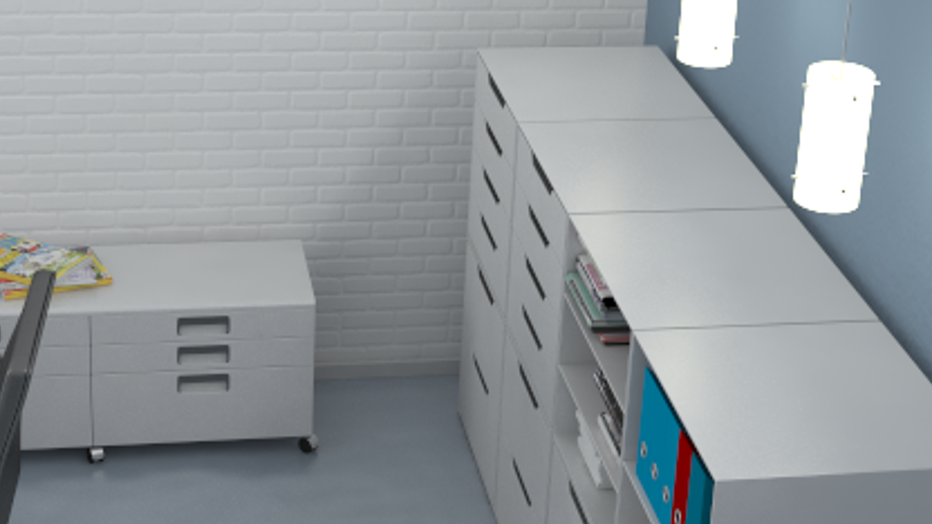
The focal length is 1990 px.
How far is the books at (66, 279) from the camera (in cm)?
555.3
